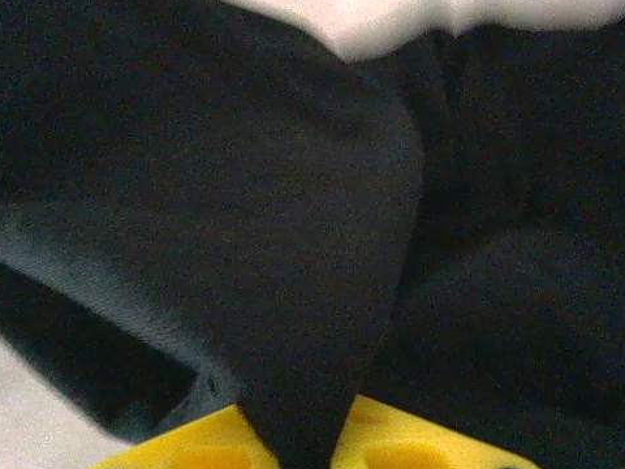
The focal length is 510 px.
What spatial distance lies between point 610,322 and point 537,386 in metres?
0.049

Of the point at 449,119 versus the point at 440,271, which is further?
the point at 449,119

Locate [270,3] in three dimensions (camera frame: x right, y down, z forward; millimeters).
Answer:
(-46, -253, 551)

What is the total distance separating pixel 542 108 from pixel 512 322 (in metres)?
0.173

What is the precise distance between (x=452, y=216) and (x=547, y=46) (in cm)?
16.5

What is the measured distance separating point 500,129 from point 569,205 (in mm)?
72

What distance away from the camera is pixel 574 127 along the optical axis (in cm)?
33.3

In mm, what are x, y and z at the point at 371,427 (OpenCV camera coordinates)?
(9, 28, 75)

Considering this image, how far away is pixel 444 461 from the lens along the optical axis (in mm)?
67

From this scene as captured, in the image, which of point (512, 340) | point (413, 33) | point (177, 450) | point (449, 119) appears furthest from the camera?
point (413, 33)

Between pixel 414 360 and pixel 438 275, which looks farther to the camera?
pixel 438 275

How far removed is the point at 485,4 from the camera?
0.439 meters

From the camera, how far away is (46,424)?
0.360 m

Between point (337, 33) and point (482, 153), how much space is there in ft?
0.721

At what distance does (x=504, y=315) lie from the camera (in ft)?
0.827

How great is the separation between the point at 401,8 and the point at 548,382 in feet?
1.202

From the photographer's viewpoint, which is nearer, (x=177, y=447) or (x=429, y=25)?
(x=177, y=447)

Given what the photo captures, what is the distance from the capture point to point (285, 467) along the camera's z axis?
0.215 feet

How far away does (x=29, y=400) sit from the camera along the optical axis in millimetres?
376

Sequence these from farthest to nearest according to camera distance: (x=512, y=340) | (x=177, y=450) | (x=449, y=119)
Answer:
(x=449, y=119) > (x=512, y=340) > (x=177, y=450)

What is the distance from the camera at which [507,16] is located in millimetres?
416

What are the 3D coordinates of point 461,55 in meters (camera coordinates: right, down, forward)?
(0.115, -0.139, 0.395)

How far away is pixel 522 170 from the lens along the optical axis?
0.328 metres
